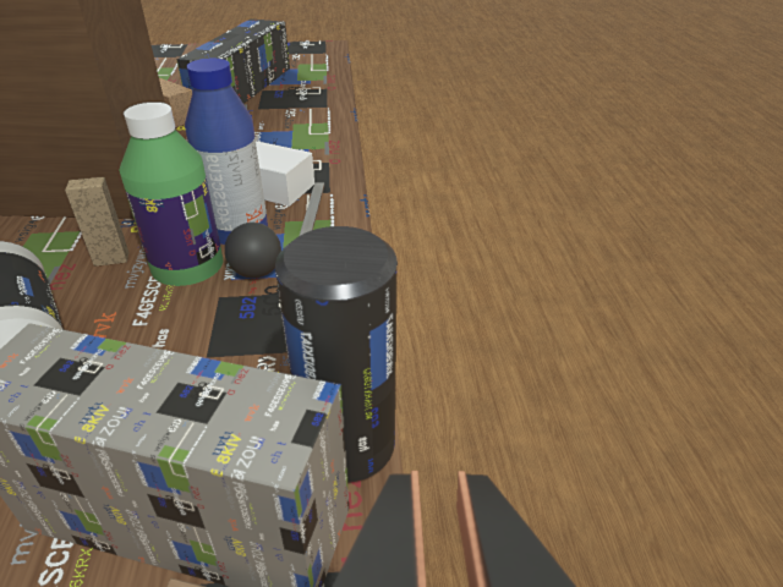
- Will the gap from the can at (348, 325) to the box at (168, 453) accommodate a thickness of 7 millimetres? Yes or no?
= Yes.
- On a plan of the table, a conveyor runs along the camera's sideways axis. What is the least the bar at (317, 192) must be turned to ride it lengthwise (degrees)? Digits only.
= 88
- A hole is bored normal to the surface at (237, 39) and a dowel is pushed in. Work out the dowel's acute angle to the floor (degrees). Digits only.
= 90
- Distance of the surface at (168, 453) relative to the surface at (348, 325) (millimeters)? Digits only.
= 84
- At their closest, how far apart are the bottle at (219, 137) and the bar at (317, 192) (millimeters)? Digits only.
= 30
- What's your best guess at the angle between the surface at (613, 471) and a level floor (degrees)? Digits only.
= 0
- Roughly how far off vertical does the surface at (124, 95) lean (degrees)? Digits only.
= 0
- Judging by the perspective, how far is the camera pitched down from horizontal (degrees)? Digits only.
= 39
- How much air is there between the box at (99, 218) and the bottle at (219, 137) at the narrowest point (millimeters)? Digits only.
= 65
